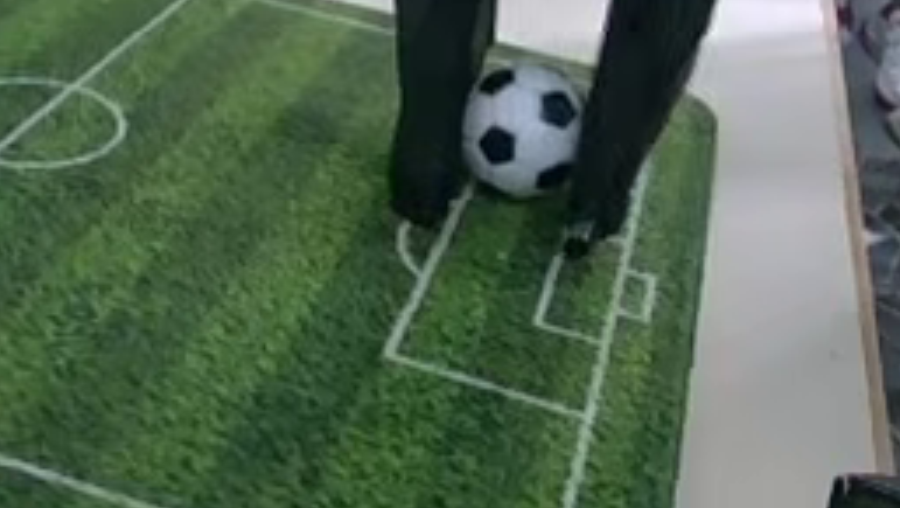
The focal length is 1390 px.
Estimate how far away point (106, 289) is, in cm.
21.2
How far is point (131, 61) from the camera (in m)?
0.283
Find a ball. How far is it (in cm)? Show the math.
Position in the image: (523, 131)
Edges: (521, 61), (521, 197)
Span in pixels = 197 - 61 = 136 px
Actual span ≈ 2.5 cm
Distance from the camera = focal length · actual span / span in pixels = 1390 · 2.5 / 136 = 25.6 cm
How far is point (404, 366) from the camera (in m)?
0.208
